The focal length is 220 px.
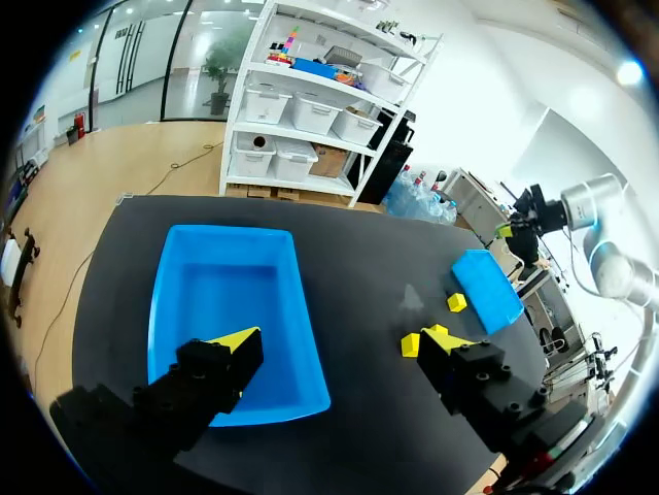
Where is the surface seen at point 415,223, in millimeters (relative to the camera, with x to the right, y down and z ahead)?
(230, -87, 626)

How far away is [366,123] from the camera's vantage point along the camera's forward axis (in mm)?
1326

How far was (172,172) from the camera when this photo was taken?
1.28 m

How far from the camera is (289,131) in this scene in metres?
1.20

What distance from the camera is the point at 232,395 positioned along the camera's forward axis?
0.208ft

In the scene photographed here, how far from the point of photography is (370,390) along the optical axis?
253 millimetres

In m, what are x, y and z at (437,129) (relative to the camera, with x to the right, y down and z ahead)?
(1.126, -1.415, 2.033)

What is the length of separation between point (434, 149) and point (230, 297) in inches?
105.67

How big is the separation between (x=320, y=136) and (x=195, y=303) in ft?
4.45

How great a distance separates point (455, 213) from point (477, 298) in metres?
1.65

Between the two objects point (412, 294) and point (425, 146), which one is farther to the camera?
point (425, 146)

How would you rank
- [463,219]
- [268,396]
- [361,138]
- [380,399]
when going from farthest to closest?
[463,219], [361,138], [380,399], [268,396]

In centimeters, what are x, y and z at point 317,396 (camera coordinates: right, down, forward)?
(-2.1, 14.0, 17.6)

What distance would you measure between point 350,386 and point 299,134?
1.38 meters

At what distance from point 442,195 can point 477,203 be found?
97.1cm

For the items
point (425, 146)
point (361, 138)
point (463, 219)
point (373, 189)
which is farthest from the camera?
point (463, 219)

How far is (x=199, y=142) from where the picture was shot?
66.37 inches

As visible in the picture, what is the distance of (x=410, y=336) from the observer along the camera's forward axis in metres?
0.31

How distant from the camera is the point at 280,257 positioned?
0.31 m

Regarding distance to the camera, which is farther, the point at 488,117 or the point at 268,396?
the point at 488,117

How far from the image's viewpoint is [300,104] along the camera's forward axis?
112.7 centimetres

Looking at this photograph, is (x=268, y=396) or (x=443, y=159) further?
(x=443, y=159)

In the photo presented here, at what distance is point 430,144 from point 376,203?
3.511 ft
